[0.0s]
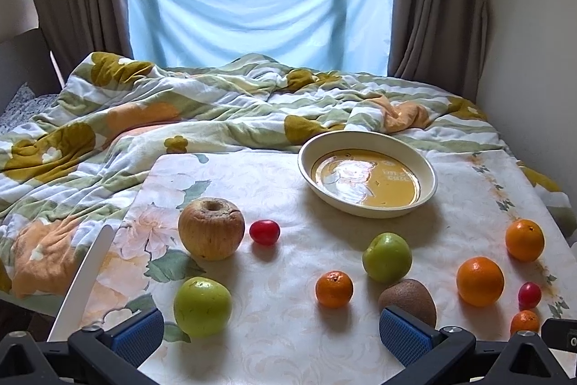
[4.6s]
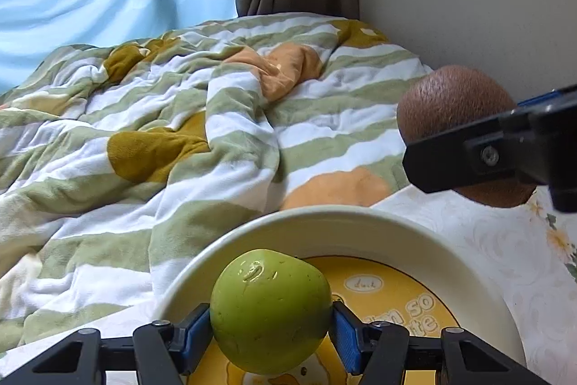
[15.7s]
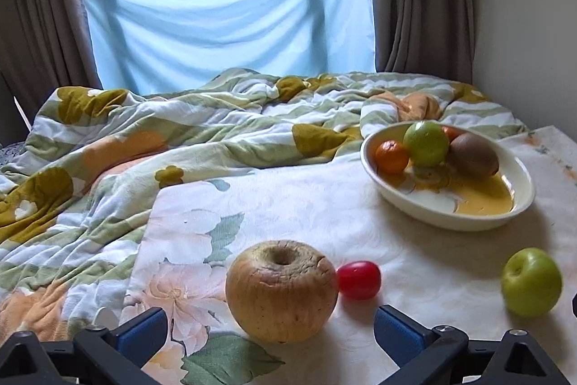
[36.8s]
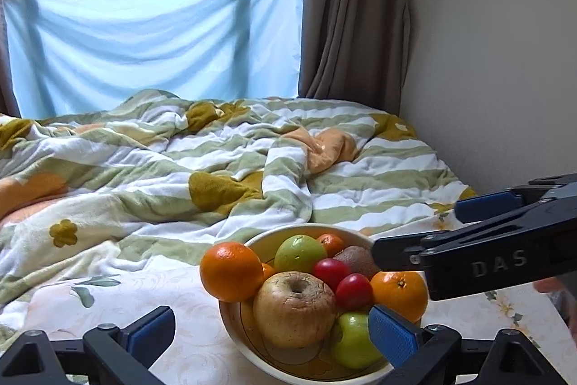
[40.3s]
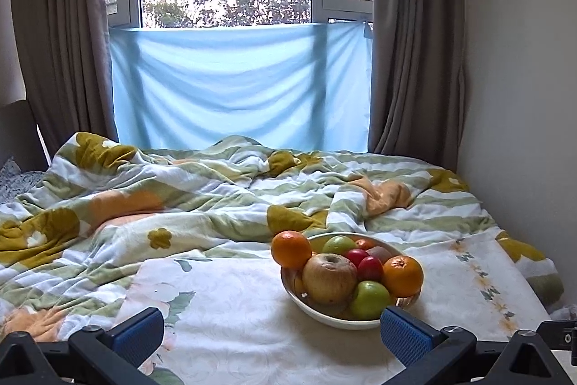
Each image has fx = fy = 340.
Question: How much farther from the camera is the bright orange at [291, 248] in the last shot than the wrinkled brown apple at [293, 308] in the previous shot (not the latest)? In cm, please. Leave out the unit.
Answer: 17.7

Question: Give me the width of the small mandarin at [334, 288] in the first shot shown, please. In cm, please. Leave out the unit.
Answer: 3.7

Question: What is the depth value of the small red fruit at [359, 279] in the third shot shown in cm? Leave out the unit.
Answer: 22.8

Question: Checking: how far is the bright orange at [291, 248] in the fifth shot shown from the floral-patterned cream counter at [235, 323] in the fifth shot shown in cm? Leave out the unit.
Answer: 11.9

